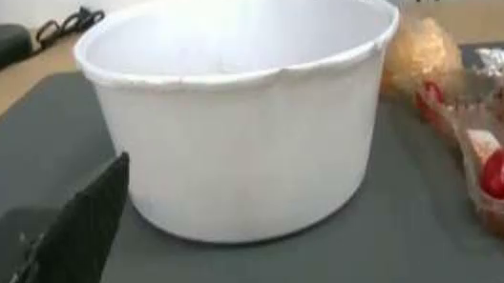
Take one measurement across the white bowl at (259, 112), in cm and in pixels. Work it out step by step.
Actual size ≈ 17.9 cm
Endpoints: (107, 127), (377, 101)
Apparent size = √((377 - 107)² + (127 - 101)²) = 271 px
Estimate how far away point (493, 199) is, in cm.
28.4
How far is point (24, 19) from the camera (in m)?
0.898
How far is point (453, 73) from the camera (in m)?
0.454
